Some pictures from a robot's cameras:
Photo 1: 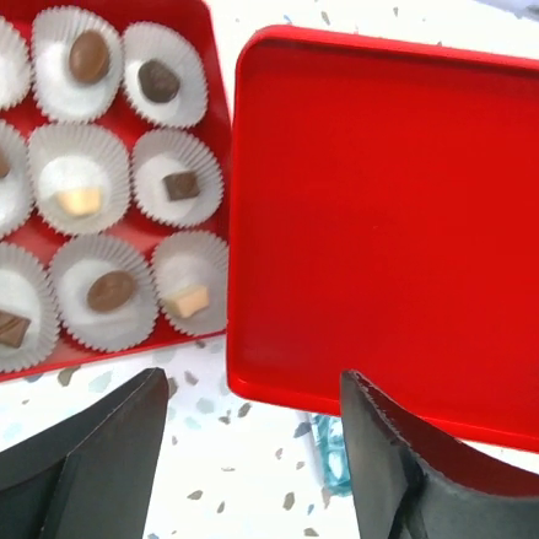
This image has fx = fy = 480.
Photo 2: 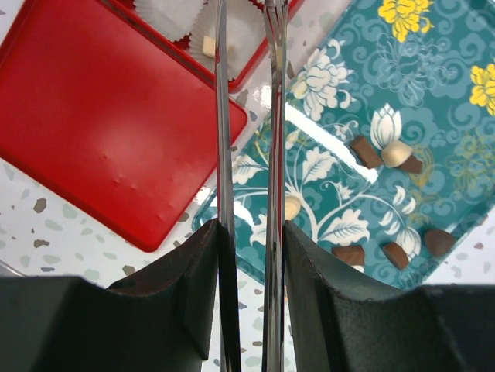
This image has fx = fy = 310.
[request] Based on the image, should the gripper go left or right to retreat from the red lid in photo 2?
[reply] right
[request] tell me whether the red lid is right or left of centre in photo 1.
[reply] right
